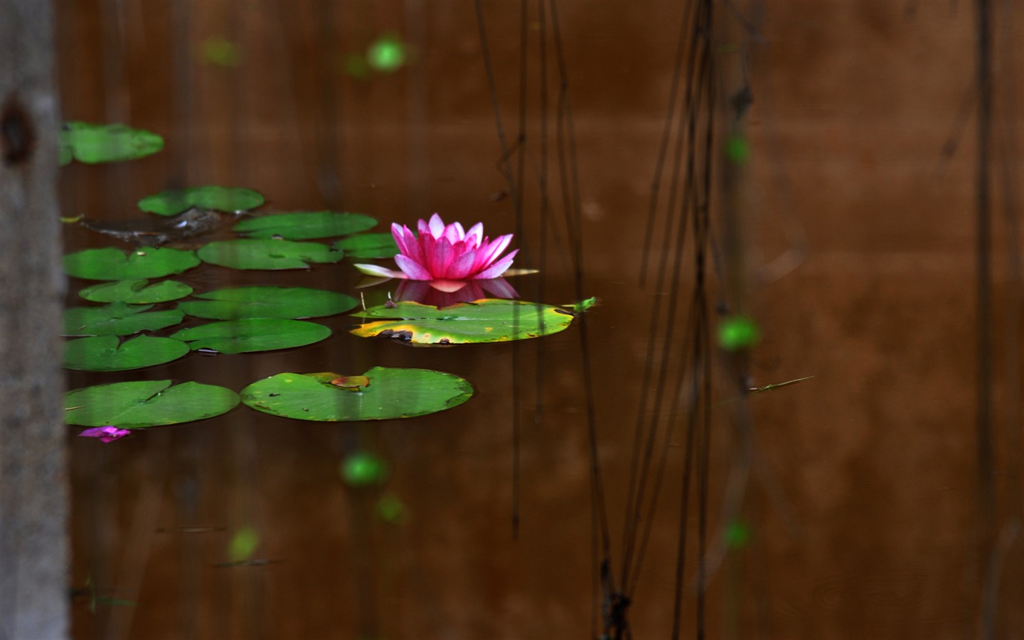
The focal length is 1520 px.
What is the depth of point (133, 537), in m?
0.845
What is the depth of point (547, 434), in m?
0.934
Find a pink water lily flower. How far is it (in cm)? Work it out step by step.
Position in the image: (446, 254)
Opposite edges: (355, 267), (517, 250)
Apparent size = sqrt((517 - 355)^2 + (267 - 250)^2) = 163 px
Actual size ≈ 12.2 cm
Depth = focal length * actual size / apparent size = 1520 * 12.2 / 163 = 113.8 cm
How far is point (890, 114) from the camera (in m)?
1.496
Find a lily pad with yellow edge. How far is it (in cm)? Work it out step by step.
Position in the image: (464, 321)
Opposite edges: (351, 332), (572, 318)
Apparent size = sqrt((572 - 351)^2 + (332 - 318)^2) = 221 px
Actual size ≈ 15.4 cm
Depth = focal length * actual size / apparent size = 1520 * 15.4 / 221 = 105.9 cm
